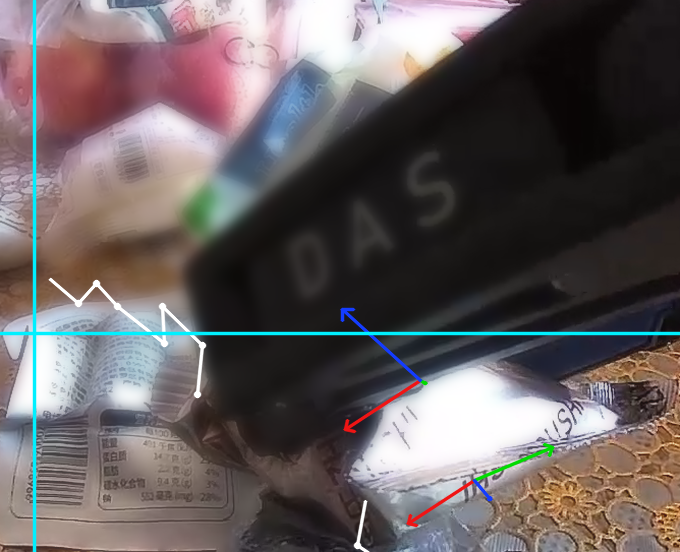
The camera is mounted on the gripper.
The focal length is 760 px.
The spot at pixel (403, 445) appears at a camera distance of 0.126 m.
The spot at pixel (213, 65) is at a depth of 0.402 m.
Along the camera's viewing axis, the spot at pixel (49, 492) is 0.175 m out.
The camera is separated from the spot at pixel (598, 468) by 0.197 m.
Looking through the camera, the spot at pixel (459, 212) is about 0.071 m away.
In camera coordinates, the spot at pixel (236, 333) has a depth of 0.088 m.
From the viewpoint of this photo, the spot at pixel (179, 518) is 0.172 m away.
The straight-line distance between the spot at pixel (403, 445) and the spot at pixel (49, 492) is 0.100 m.
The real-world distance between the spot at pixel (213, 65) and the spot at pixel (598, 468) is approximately 0.299 m.
